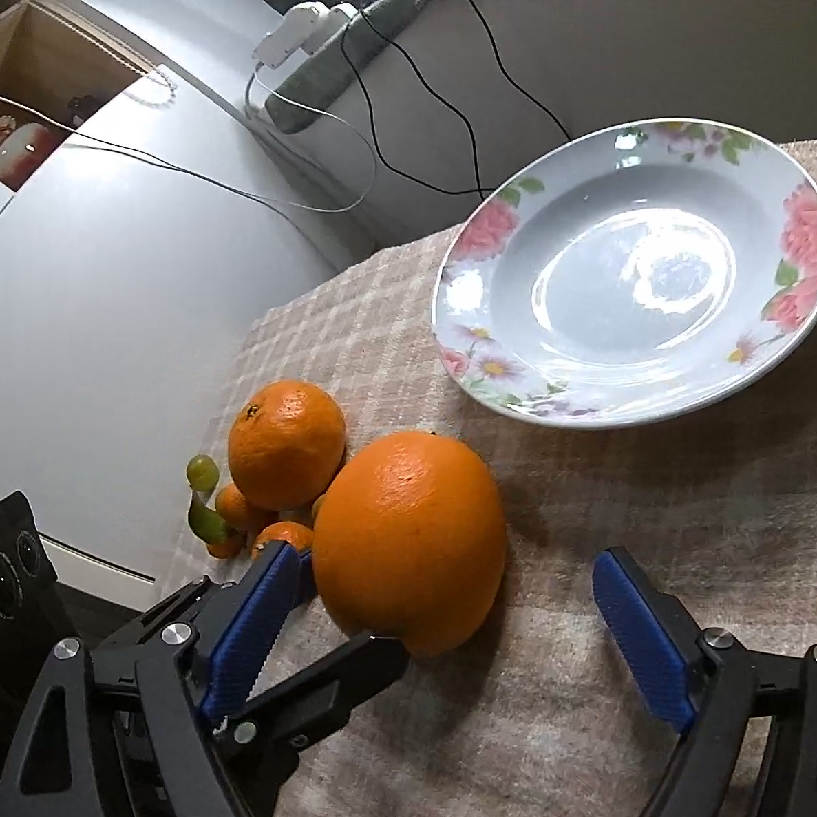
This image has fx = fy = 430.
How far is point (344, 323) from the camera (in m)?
0.32
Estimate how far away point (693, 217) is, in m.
0.15
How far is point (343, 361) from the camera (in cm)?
29.1
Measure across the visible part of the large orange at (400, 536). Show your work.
Real size ≈ 6.1 cm
Edge pixels: (320, 511), (503, 568)
Size in the image = √((503 − 320)² + (568 − 511)²) = 192 px
